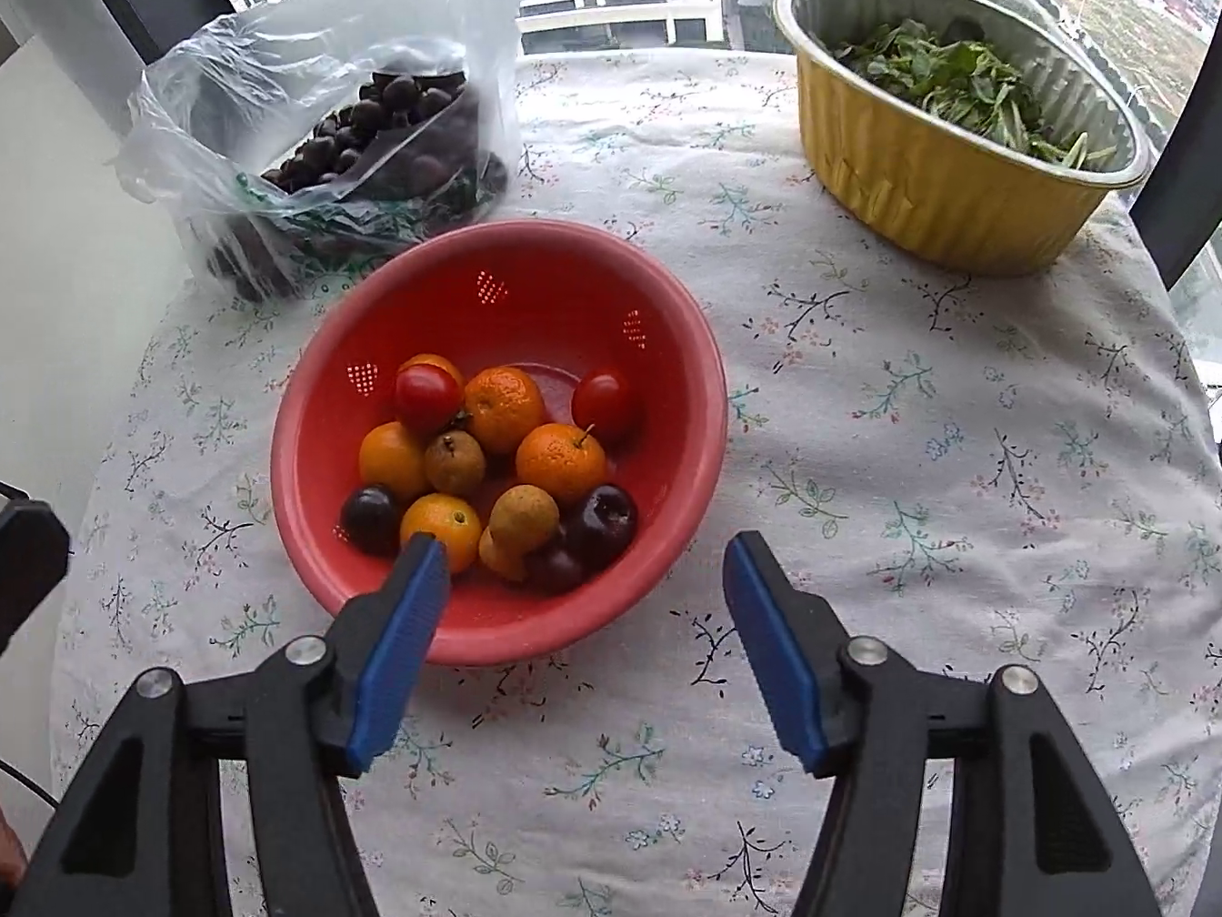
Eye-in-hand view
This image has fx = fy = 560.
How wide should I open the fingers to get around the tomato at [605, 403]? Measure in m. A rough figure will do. About 0.03 m.
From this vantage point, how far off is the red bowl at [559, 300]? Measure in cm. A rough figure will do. About 27 cm.
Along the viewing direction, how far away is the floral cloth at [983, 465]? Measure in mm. About 216 mm.
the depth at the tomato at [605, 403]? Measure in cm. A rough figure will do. About 24 cm.
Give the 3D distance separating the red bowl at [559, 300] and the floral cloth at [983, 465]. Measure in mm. About 224 mm.
